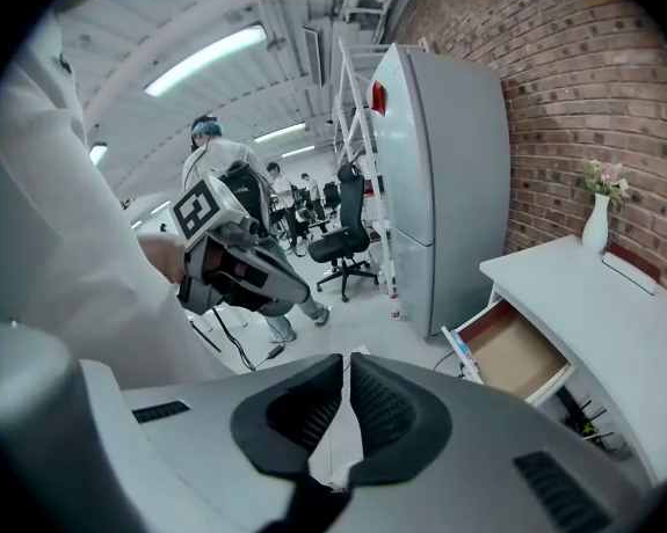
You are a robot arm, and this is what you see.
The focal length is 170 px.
Input: distance camera pixel (376, 122)
[1] 857.1 cm [2] 85.7 cm [3] 184.7 cm [4] 397.9 cm
Output: [2]
Input: For the log: distance between pixel (254, 256) and pixel (376, 122)?
[1] 58.9 cm [2] 30.6 cm [3] 113.2 cm [4] 217.6 cm
Output: [3]
Input: Please give distance of pixel (352, 175) from pixel (502, 336).
[1] 348.3 cm [2] 163.9 cm
Output: [2]
Input: Kindly provide the distance between pixel (341, 415) and pixel (182, 226).
[1] 38.9 cm [2] 66.5 cm [3] 113.5 cm [4] 194.0 cm
Output: [3]
Input: What's the z-distance of pixel (406, 316) from the camera?
[1] 34.7 cm [2] 17.7 cm [3] 132.9 cm [4] 67.9 cm
Output: [3]
Input: From the camera, how far is pixel (254, 256)?
[1] 31.2 cm [2] 20.2 cm [3] 48.1 cm [4] 13.1 cm
Output: [2]
Input: Guess how far pixel (502, 336) is from the lens.
[1] 42.6 cm [2] 20.1 cm
Output: [1]
Input: Am I right that pixel (341, 415) is closer to the camera than pixel (352, 175), or not?
[1] Yes [2] No
Output: [1]
